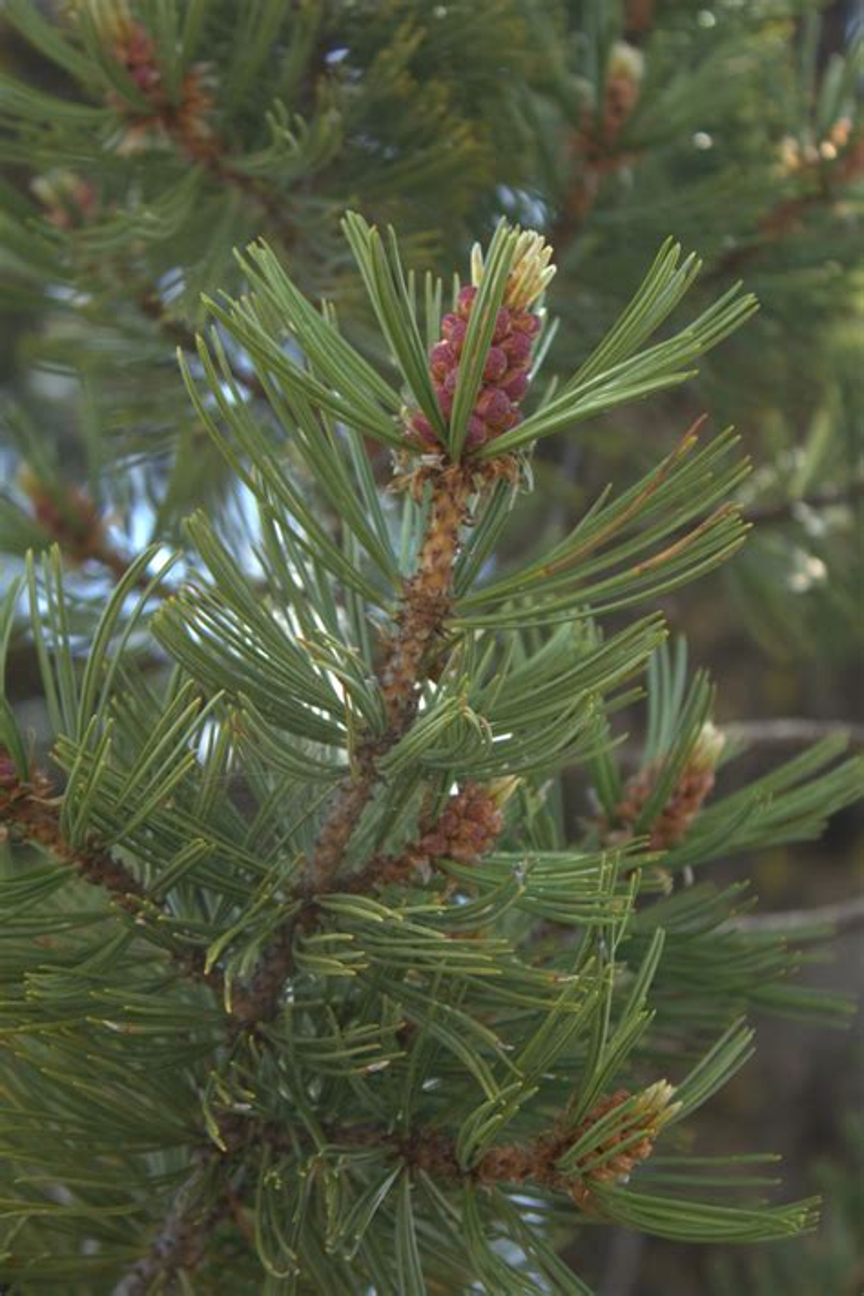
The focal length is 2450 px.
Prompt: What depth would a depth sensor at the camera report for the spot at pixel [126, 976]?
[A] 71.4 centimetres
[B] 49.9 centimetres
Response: B

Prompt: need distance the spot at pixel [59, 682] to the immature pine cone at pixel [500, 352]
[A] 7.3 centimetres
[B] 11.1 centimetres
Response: B

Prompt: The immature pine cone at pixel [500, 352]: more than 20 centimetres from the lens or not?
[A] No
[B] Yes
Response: B

